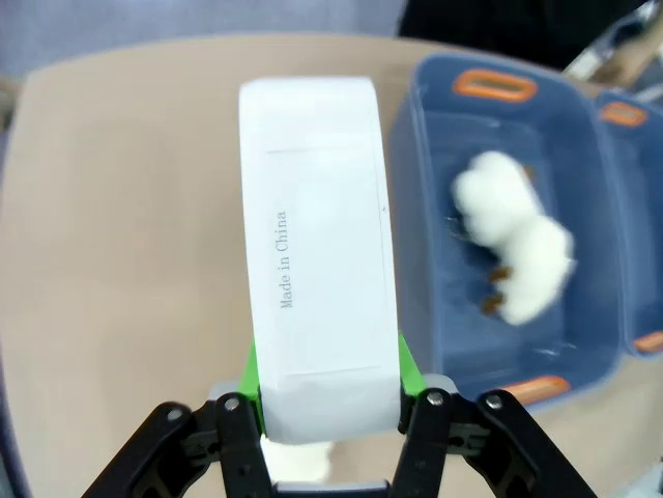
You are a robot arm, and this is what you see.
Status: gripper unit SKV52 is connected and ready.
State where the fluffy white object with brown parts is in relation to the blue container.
The fluffy white object is inside the blue container.

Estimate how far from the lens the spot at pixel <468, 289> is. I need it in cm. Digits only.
34.1

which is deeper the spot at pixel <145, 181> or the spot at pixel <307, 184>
spot at pixel <145, 181>

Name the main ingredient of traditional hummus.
Chickpeas

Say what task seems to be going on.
A gripper seems to be holding a white box-like object over the table, perhaps to move it or put it away.

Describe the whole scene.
A black gripper with green inner fingertips holds a white box-like object above a light tan table. To the right is a blue bin with orange handles and a fluffy white item in it, with part of another similar bin beside it.

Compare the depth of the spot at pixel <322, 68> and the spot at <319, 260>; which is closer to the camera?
spot at <319, 260>

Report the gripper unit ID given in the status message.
The gripper unit ID is SKV52.

